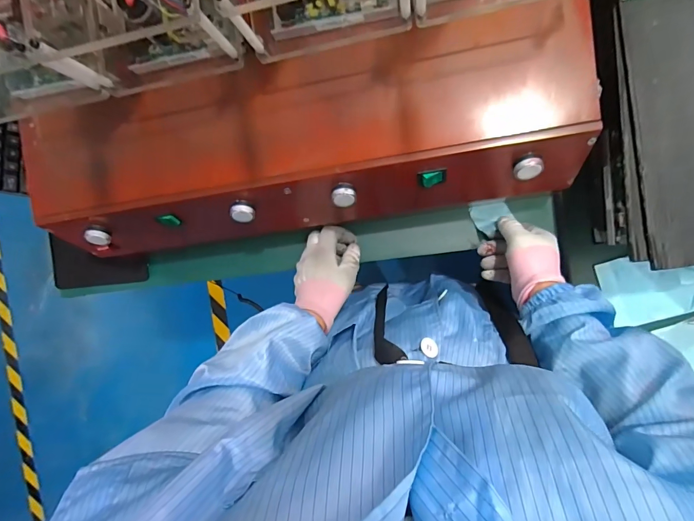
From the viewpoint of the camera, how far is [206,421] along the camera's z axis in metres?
0.35

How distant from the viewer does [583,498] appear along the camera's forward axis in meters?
0.15

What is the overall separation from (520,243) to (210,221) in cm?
37.7

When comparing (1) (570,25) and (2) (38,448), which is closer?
(1) (570,25)

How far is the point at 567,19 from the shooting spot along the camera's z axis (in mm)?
359

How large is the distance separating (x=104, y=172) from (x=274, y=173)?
0.695 feet

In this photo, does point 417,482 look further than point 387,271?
No

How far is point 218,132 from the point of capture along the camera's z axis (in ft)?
1.40

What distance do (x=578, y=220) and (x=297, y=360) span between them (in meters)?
0.41

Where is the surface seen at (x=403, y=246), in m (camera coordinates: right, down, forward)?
(0.085, -0.020, 0.560)

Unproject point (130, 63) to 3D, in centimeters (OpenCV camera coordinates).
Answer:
(-23.6, -21.4, 42.7)

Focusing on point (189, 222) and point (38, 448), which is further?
point (38, 448)

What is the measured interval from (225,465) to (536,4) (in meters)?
0.48

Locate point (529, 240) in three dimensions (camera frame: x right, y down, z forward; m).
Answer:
(0.213, -0.022, 0.433)

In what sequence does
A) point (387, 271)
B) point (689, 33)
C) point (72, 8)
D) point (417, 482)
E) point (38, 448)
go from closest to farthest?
point (417, 482) → point (689, 33) → point (72, 8) → point (387, 271) → point (38, 448)

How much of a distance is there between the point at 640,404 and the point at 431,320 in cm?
19.1

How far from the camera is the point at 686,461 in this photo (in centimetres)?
24.7

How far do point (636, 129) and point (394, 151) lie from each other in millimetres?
239

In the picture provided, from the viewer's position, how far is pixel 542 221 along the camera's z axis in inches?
19.97

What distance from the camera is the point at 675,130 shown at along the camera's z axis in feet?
1.20

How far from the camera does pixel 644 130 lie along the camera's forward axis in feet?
1.21

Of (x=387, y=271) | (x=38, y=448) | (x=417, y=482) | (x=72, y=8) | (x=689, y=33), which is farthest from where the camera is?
(x=38, y=448)

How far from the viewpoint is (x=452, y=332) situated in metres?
0.39
